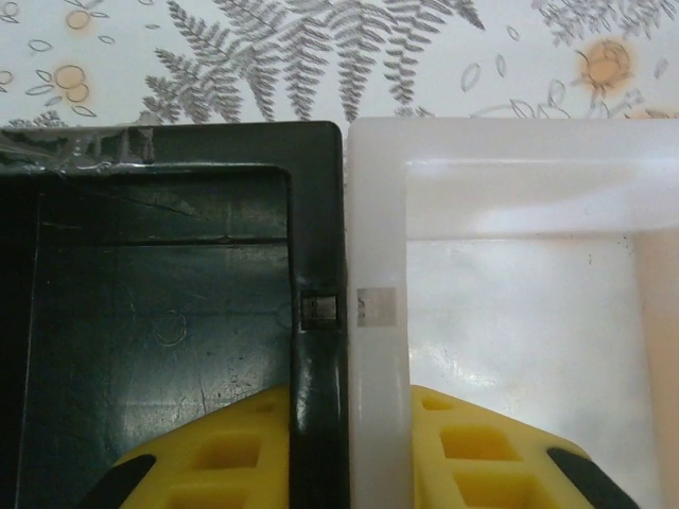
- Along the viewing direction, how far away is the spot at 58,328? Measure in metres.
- 0.107 m
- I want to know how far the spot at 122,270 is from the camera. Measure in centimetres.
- 10.7 cm
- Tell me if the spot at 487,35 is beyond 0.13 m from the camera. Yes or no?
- yes
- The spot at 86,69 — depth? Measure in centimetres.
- 15.9 cm
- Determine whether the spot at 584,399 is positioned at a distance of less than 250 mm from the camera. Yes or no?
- yes
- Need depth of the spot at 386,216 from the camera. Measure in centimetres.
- 7.9 cm
